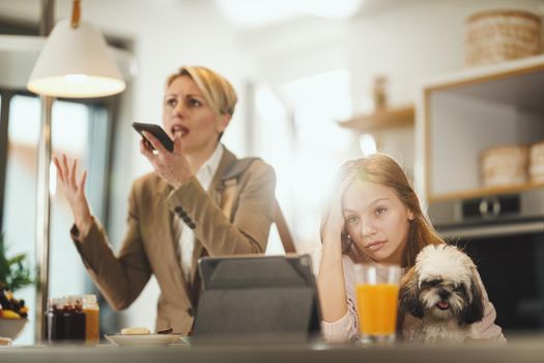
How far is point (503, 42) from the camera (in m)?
4.870
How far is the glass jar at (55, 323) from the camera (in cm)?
250.9
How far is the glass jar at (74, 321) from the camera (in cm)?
252.1
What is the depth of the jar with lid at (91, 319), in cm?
258.4
